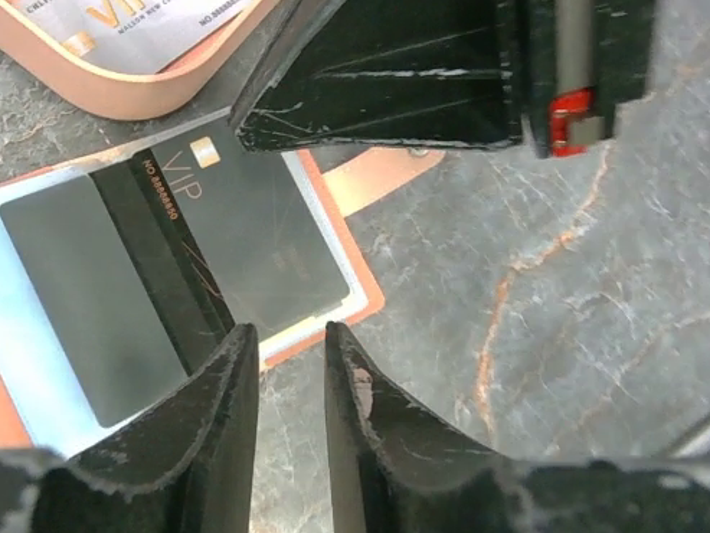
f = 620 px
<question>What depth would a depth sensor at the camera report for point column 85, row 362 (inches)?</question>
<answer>8</answer>
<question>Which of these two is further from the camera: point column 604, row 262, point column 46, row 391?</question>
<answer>point column 604, row 262</answer>
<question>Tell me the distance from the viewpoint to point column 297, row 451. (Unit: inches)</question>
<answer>10</answer>
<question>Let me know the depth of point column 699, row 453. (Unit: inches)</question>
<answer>13</answer>
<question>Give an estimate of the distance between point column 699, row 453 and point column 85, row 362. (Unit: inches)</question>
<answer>12</answer>
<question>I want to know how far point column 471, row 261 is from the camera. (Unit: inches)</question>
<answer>12</answer>
